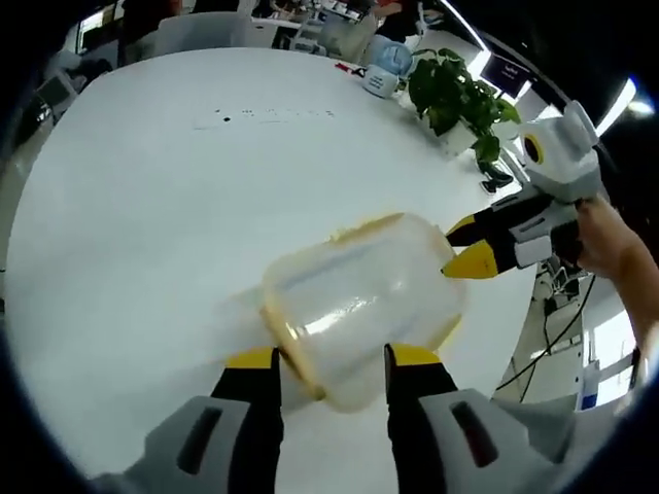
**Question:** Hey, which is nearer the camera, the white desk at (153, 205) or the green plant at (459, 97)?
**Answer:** The white desk, I think.

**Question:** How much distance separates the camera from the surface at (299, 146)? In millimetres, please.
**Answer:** Around 294mm.

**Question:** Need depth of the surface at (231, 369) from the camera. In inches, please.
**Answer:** About 2.9in.

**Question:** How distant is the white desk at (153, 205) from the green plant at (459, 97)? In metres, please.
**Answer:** I get 0.627m.

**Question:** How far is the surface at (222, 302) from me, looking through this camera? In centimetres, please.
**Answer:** About 16.6cm from the camera.

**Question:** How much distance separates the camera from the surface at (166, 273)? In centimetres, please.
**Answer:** Approximately 15.3cm.

